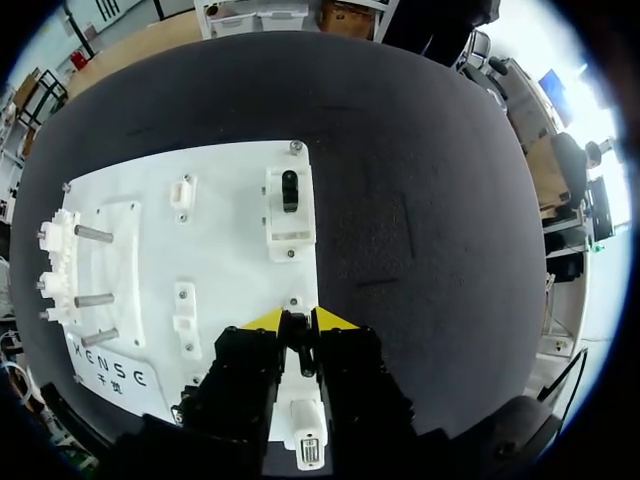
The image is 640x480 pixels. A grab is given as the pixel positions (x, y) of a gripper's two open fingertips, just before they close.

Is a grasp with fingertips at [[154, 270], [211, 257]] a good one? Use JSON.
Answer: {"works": false, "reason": "misses"}

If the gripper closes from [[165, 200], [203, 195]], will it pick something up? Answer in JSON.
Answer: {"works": true}

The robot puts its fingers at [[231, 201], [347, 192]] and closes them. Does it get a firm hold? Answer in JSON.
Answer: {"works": true}

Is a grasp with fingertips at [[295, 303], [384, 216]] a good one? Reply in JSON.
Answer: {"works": false, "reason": "misses"}

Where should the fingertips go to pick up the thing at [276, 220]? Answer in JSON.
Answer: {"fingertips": [[248, 207], [331, 205]]}

